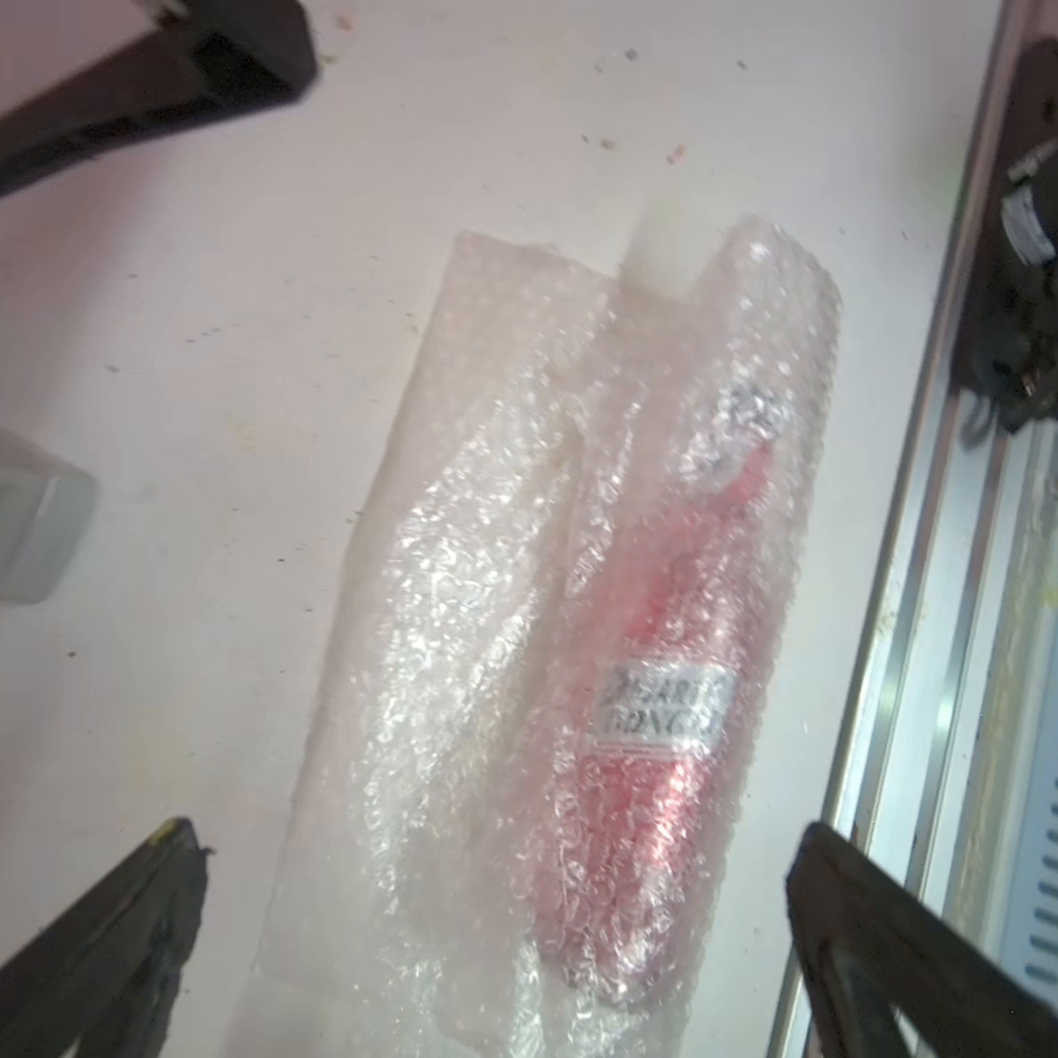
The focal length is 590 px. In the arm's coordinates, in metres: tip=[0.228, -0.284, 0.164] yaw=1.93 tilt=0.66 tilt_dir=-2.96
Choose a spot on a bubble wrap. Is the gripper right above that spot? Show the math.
Bubble wrap: at (573, 556)
Going straight down, the gripper lands at: (435, 720)
Offset right in the picture ≈ 0.055 m
Offset up in the picture ≈ 0.062 m
Picture right, in the arm's axes = (cos(yaw), sin(yaw)) = (cos(1.93), sin(1.93)) = (-0.352, 0.936)
Picture up, in the arm's axes = (-sin(yaw), cos(yaw)) = (-0.936, -0.352)
Move = offset right × picture right + offset up × picture up = 0.055 × (-0.352, 0.936) + 0.062 × (-0.936, -0.352) = (-0.077, 0.030) m
Target = tip + move = (0.228, -0.284) + (-0.077, 0.030) = (0.151, -0.254) m
Length of the move = √((-0.077)² + 0.030²) = 0.083 m
Lined up (within 0.02 m)? 0.083 ≥ 0.02, so no
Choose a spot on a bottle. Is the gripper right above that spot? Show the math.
Bottle: at (655, 696)
Going straight down, the gripper lands at: (435, 720)
Offset right in the picture ≈ 0.071 m
Offset up in the picture ≈ 0.013 m
Picture right, in the arm's axes = (cos(yaw), sin(yaw)) = (cos(1.93), sin(1.93)) = (-0.352, 0.936)
Picture up, in the arm's axes = (-sin(yaw), cos(yaw)) = (-0.936, -0.352)
Move = offset right × picture right + offset up × picture up = 0.071 × (-0.352, 0.936) + 0.013 × (-0.936, -0.352) = (-0.037, 0.062) m
Target = tip + move = (0.228, -0.284) + (-0.037, 0.062) = (0.191, -0.222) m
Length of the move = √((-0.037)² + 0.062²) = 0.072 m
Lined up (within 0.02 m)? 0.072 ≥ 0.02, so no
